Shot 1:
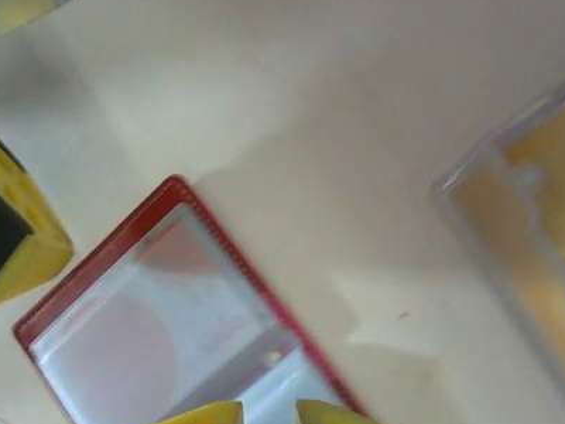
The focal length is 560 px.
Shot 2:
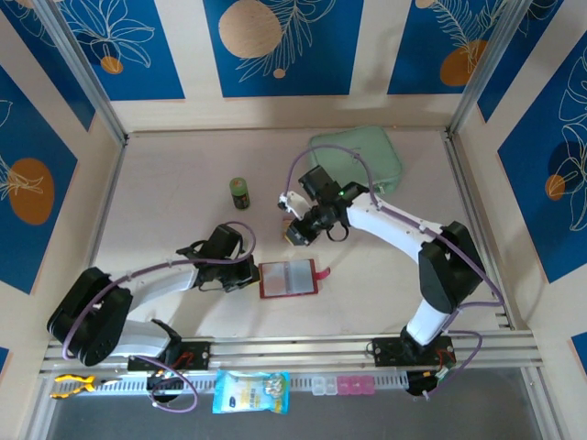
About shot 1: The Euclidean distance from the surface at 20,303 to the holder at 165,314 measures 3.0 inches.
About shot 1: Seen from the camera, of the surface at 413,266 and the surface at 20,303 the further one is the surface at 20,303.
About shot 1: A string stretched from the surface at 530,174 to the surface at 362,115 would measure 2.6 inches.
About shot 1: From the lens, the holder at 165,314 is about 8.3 inches away.
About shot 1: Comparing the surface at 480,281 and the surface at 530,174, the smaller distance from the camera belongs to the surface at 530,174.
